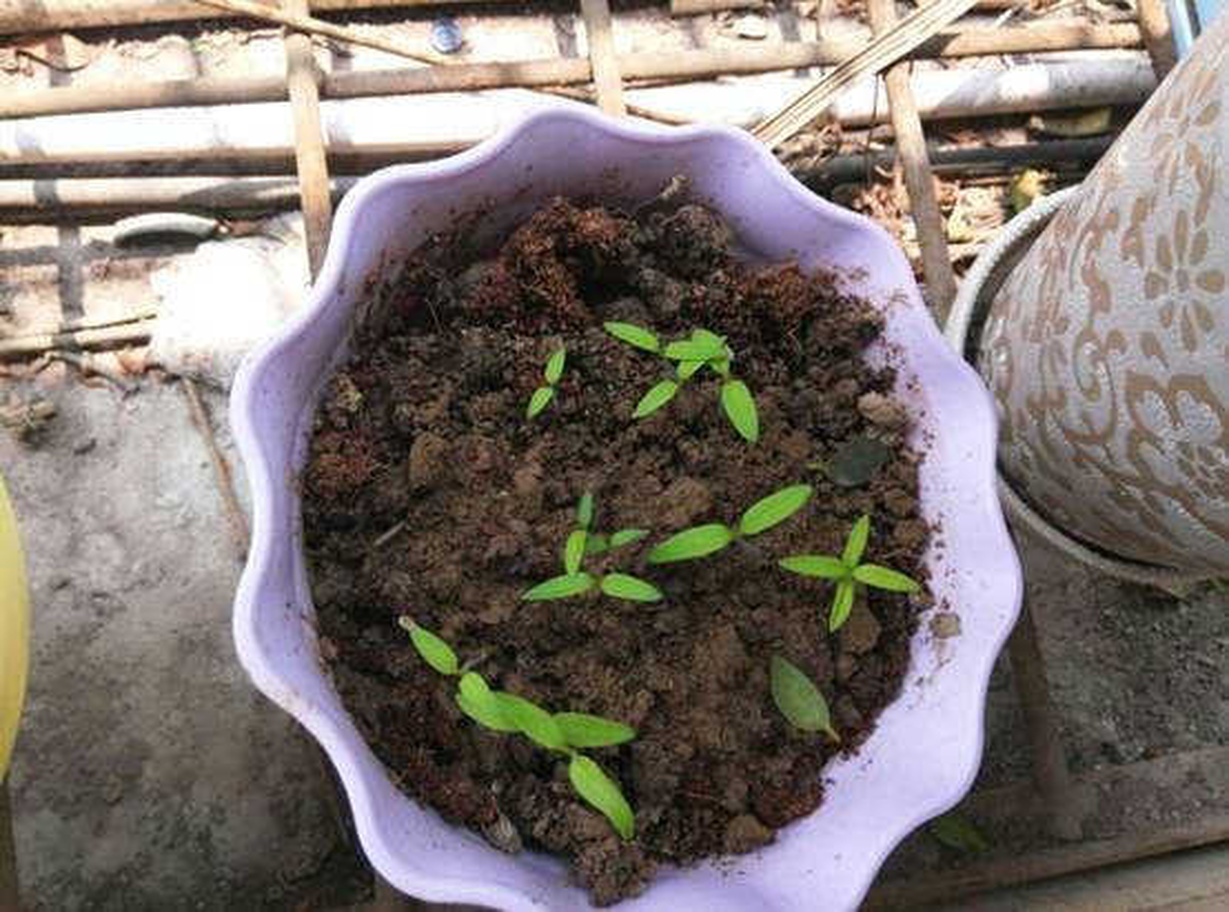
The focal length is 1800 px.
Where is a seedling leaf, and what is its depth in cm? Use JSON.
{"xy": [602, 795], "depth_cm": 40.9}
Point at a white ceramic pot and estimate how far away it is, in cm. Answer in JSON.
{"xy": [1130, 340], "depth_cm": 42.7}
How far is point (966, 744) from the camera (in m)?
0.41
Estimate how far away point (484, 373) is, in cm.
44.8
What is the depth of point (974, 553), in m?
0.43
